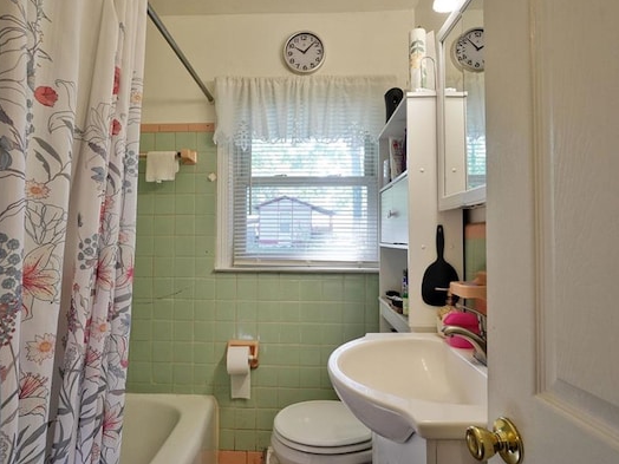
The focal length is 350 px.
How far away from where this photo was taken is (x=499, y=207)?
56 centimetres

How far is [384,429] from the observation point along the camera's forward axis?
2.65ft

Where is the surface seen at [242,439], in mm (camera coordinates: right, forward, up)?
(-353, 1802, -1082)

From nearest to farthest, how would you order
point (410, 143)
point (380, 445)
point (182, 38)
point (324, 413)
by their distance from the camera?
point (380, 445) → point (410, 143) → point (324, 413) → point (182, 38)

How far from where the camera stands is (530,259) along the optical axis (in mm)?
488

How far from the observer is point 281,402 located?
71.3 inches

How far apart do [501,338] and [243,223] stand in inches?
58.6

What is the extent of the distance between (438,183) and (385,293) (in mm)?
660

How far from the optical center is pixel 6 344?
55cm

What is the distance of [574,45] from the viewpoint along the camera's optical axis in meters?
0.42

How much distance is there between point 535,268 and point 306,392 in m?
1.57

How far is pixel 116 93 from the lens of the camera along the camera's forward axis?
0.84 m

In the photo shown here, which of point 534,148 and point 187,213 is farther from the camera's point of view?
point 187,213

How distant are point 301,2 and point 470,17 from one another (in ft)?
3.36

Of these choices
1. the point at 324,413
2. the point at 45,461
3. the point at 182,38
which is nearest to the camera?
the point at 45,461

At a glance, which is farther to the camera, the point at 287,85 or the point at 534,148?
the point at 287,85

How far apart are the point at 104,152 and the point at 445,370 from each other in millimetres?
1144

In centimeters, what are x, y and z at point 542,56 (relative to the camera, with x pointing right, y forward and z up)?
(31, 47, 23)

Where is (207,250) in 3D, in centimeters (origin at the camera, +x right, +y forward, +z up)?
(-56, 183, -10)

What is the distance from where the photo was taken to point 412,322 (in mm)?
1308

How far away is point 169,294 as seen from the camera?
182cm

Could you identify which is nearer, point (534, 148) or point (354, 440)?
point (534, 148)

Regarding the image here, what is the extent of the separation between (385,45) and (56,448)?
2087 millimetres
